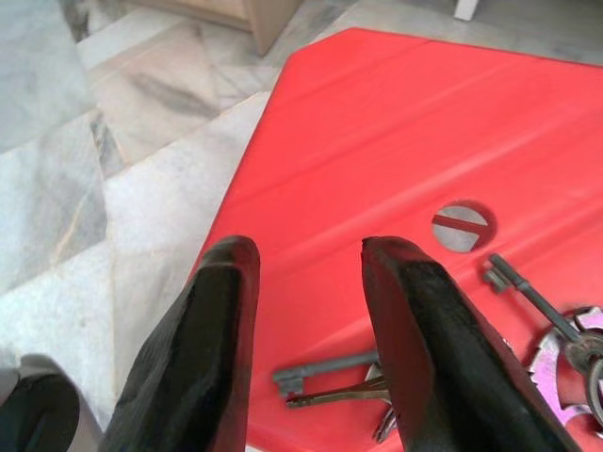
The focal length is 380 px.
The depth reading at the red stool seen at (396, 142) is 0.22 m.
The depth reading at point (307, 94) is 0.24 m.
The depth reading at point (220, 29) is 0.90 m.
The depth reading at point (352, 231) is 0.20 m.
